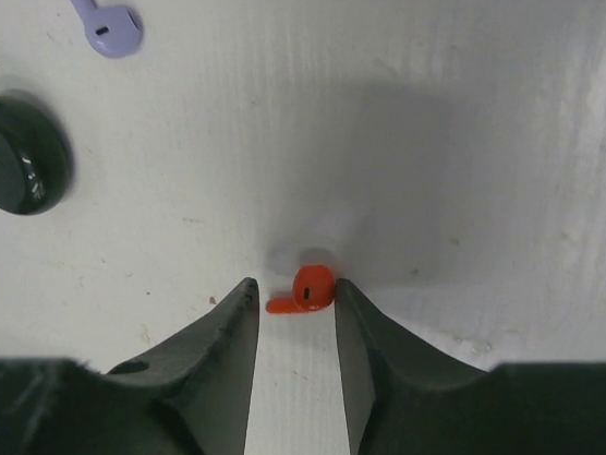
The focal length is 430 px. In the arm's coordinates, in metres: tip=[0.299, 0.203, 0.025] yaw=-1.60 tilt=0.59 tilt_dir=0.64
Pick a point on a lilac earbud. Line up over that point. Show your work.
Lilac earbud: pixel (111, 32)
Where the gripper would land: (297, 287)
Offset right in the image ≈ -0.063 m
Offset up in the image ≈ 0.081 m
Image right, in the arm's axes = (cos(yaw), sin(yaw)) = (cos(-1.60), sin(-1.60)) = (-0.029, -1.000)
Image up, in the arm's axes = (-sin(yaw), cos(yaw)) = (1.000, -0.029)
Move = offset right × image right + offset up × image up = -0.063 × (-0.029, -1.000) + 0.081 × (1.000, -0.029) = (0.083, 0.061) m
Goal = tip + move = (0.299, 0.203) + (0.083, 0.061) = (0.382, 0.264) m
Length of the move = √(0.083² + 0.061²) = 0.103 m
Lined up before moving (within 0.02 m)? 0.103 ≥ 0.02, so no
